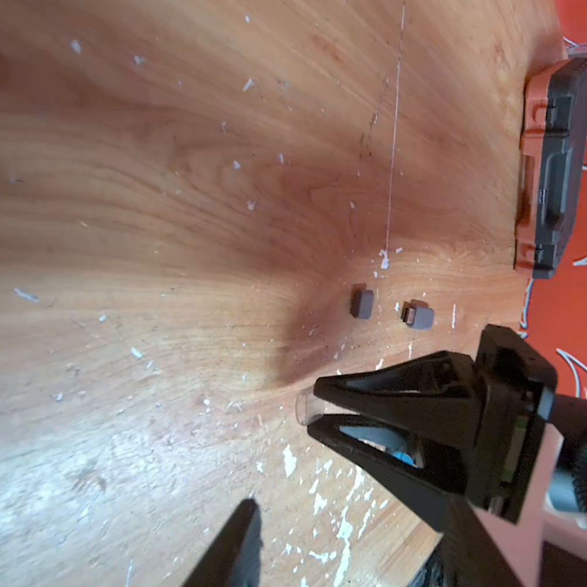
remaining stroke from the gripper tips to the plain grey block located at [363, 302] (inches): 6.4
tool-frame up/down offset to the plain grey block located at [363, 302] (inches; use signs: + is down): +1.2
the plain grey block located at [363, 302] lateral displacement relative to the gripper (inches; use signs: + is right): +0.3
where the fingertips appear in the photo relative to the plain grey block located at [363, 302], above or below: below
